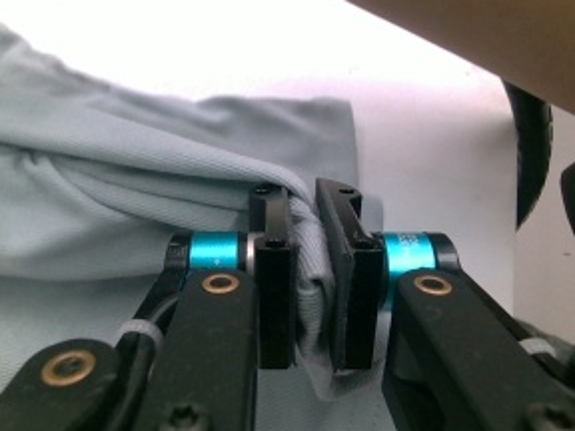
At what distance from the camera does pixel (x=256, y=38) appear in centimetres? The z-distance from the camera to pixel (x=256, y=38) is 28.2 centimetres.
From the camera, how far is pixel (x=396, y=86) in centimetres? The camera sees pixel (x=396, y=86) at a depth of 26.5 centimetres.
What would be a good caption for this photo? A robotic gripper pinches a fold of soft fabric over a white surface.
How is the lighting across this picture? Bright, with an overexposed white background
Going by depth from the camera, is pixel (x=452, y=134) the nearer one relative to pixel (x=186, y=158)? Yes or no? No
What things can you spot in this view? A black gripper with blue-ringed joints, a pale grey-blue cloth, a white surface, and a curved black object at the right.
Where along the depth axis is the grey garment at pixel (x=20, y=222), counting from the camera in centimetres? Along the camera's viewing axis, the grey garment at pixel (x=20, y=222) is 15.5 centimetres out.
